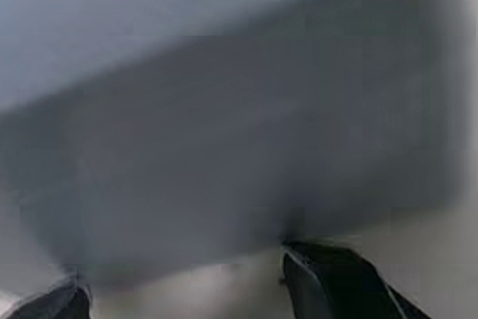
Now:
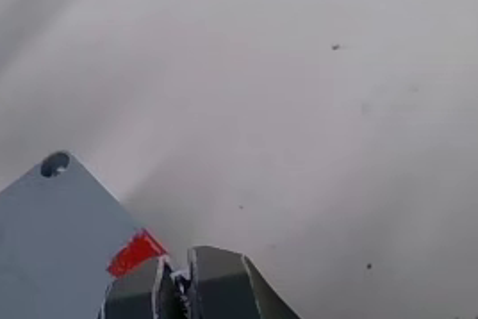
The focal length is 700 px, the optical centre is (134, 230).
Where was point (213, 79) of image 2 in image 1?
out of view
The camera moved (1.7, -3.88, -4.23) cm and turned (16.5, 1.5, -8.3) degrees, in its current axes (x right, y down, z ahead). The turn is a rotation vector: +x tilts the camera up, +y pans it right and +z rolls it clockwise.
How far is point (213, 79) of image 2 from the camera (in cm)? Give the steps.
Same point in image 1: out of view, so can't triangulate
Depth ≈ 23.0 cm
